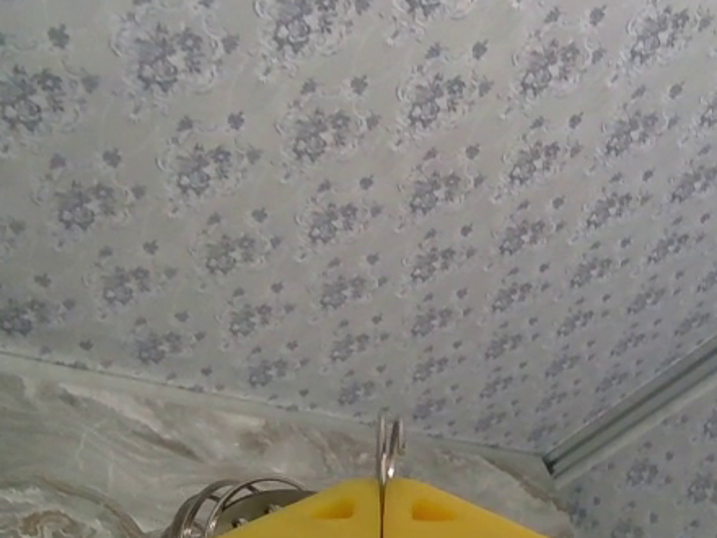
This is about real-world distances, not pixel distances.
Prompt: How far are the spot at [504, 163] and the spot at [80, 307] from each other? No need to be exact.
Response: 367 millimetres

Prompt: Which lies at the greater depth: the spot at [303, 336] or the spot at [15, 515]?
Response: The spot at [303, 336]

Prompt: The spot at [80, 307] — depth? No need to be exact.
Response: 527 millimetres

